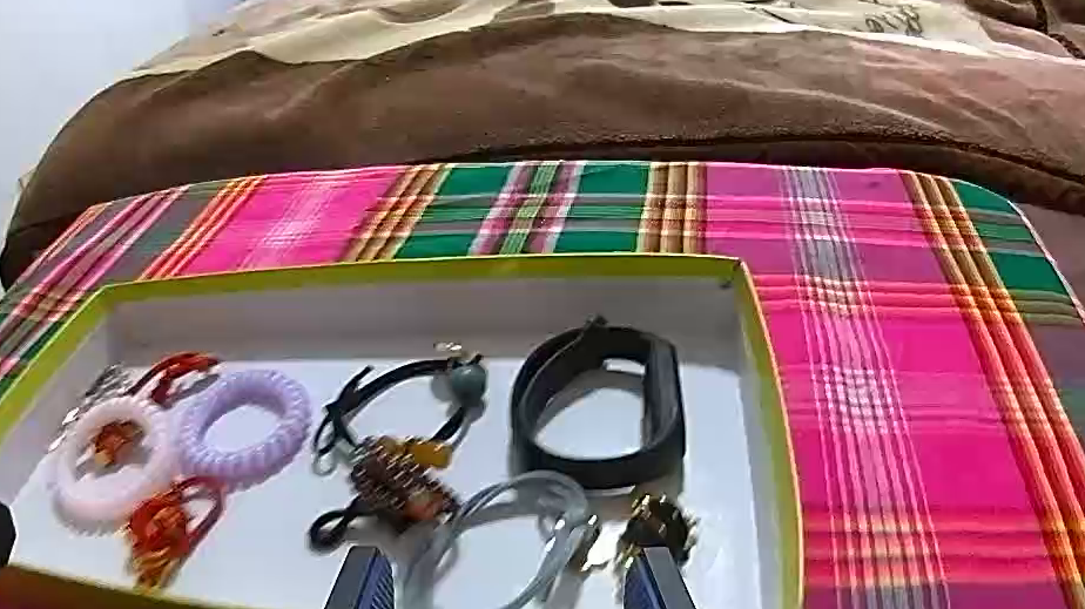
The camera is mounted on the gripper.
- Tell me how wide the black wristband at x=570, y=354 is.
- 0.052 meters
- Between the tray and the black wristband at x=570, y=354, which is nearer the lens?
- The tray
- Work out how far the cloth at x=1001, y=555 is from the camera's viewpoint.
- 0.172 meters
